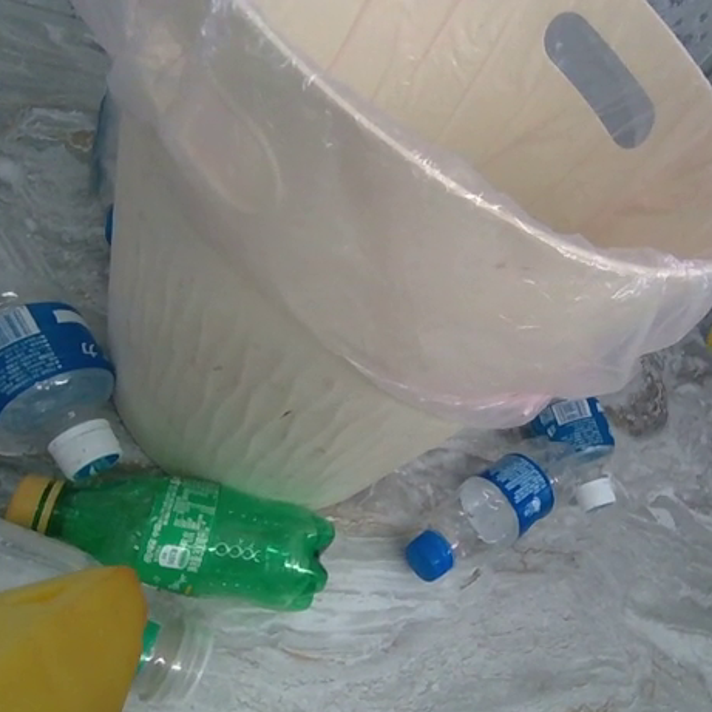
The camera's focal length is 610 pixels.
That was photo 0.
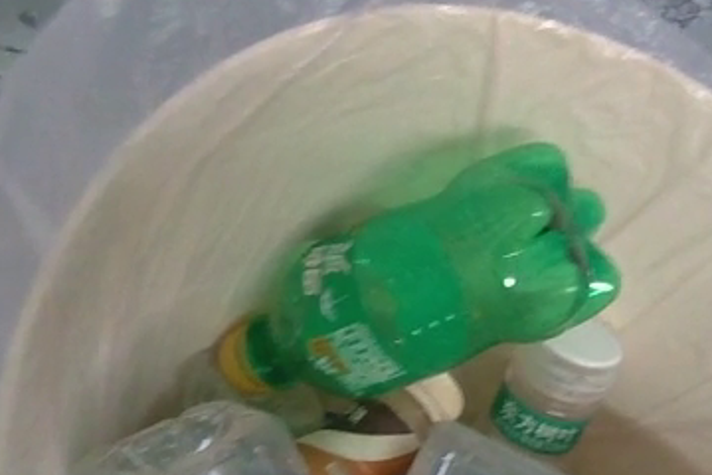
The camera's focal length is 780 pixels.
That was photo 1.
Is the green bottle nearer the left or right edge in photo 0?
left
